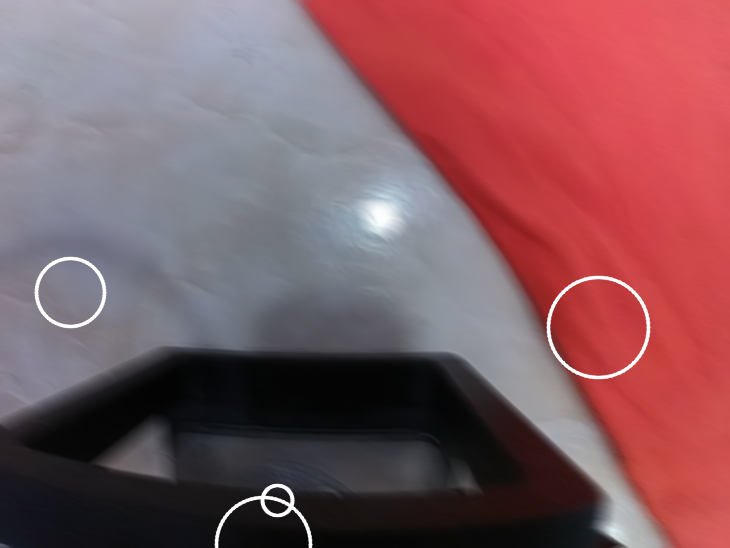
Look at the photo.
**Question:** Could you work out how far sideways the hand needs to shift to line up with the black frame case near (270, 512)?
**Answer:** Left: 9 mm

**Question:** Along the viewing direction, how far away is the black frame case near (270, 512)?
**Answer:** Approximately 38 mm

